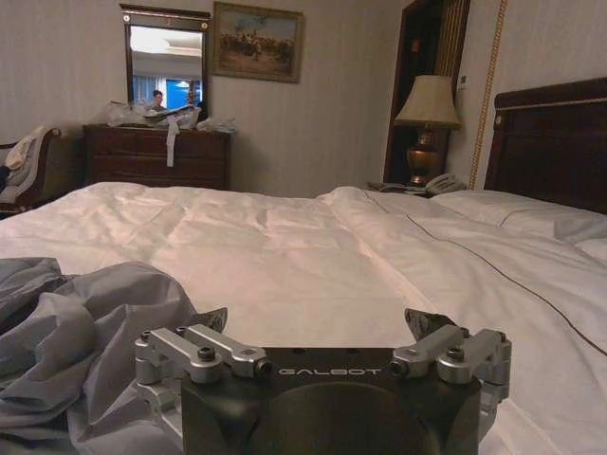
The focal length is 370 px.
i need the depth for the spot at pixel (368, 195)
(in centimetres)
163 cm
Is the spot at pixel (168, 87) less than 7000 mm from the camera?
yes
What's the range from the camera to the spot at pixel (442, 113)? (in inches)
94 in
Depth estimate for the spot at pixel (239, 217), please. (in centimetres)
131 cm
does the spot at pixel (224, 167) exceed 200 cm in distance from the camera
yes
